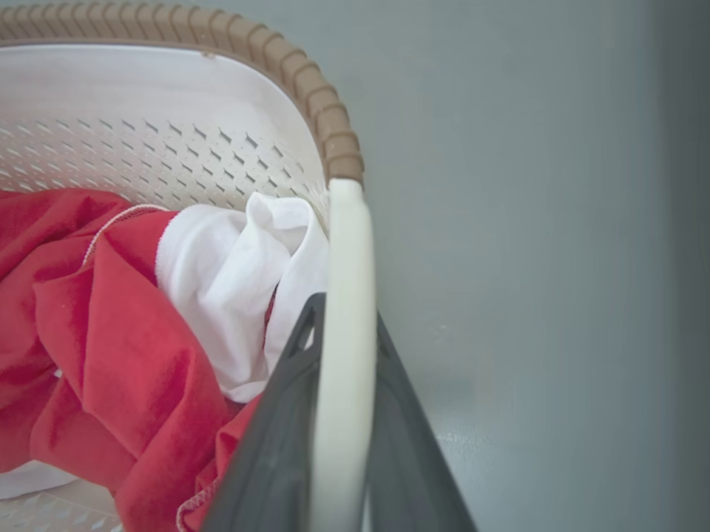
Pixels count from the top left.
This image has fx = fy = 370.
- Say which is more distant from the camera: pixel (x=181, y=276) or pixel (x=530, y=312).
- pixel (x=530, y=312)
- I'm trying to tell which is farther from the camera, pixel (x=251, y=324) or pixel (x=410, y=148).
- pixel (x=410, y=148)
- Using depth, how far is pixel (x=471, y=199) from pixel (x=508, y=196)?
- about 2.0 cm
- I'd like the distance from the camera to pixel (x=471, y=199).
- about 20.6 cm
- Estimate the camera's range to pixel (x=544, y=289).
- about 19.2 cm
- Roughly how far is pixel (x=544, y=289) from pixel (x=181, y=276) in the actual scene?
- about 17.8 cm
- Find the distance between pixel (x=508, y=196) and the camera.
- about 20.4 cm
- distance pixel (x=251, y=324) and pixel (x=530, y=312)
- about 14.3 cm
